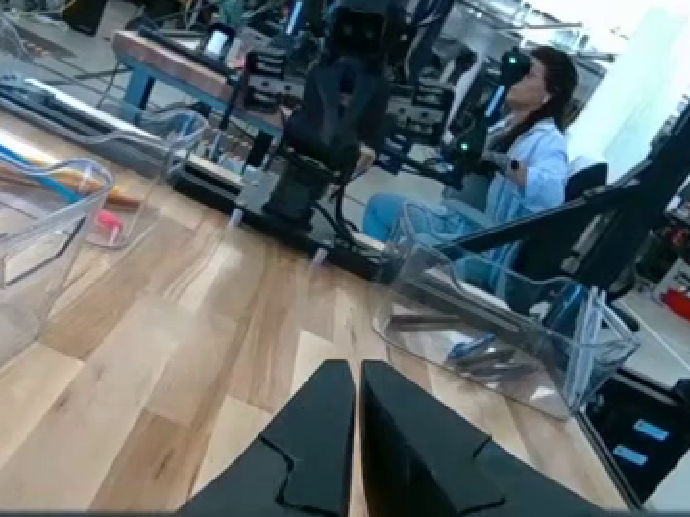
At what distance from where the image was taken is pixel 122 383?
1.209 feet

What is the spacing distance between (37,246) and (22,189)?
228 millimetres

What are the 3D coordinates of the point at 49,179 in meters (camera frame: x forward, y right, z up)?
(0.552, -0.270, 0.072)

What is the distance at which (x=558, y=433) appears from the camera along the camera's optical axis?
60.8cm

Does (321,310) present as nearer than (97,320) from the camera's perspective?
No

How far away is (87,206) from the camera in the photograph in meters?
0.34

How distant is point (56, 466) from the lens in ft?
0.96

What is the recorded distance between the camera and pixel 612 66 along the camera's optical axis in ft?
12.99

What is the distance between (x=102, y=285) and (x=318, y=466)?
427 millimetres

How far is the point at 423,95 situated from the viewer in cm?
58.5

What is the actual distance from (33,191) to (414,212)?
1.374ft

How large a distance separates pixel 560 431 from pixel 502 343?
159 millimetres

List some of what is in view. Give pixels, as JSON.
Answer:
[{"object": "person", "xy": [529, 116]}]

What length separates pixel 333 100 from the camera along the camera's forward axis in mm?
592

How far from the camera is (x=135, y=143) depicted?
29.38 inches

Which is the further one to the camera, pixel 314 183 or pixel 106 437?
pixel 314 183

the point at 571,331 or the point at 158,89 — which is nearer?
the point at 571,331

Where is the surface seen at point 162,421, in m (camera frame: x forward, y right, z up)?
(0.356, -0.108, -0.096)
